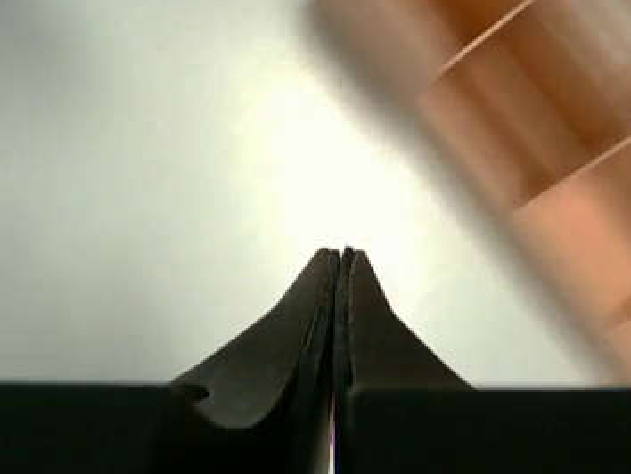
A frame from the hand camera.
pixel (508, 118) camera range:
34.7 cm
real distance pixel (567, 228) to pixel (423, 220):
7.6 cm
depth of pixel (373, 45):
37.2 cm
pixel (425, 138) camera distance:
37.6 cm
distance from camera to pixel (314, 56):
37.3 cm
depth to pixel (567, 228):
35.7 cm
